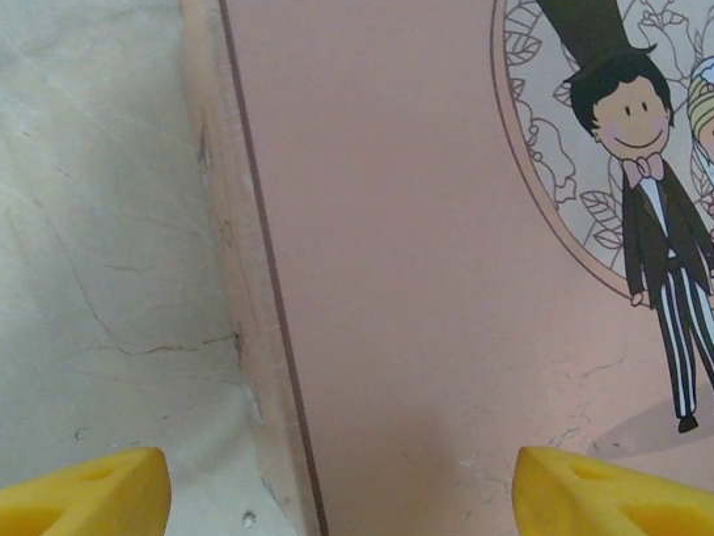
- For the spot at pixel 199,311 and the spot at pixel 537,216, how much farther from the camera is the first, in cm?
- around 5.4 centimeters
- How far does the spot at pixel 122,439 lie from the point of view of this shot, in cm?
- around 15.7 centimeters
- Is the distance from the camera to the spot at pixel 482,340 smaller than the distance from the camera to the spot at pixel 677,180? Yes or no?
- yes
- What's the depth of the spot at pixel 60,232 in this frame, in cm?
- around 15.9 centimeters
